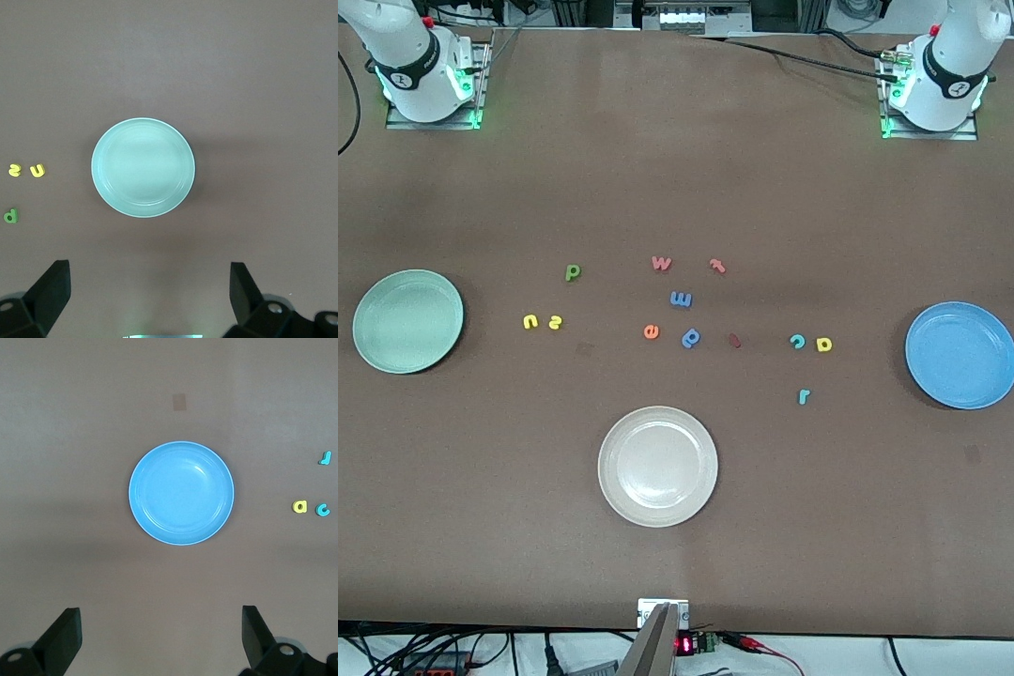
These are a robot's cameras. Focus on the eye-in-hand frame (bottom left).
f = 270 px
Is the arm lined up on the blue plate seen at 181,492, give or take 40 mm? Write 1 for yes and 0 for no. 0
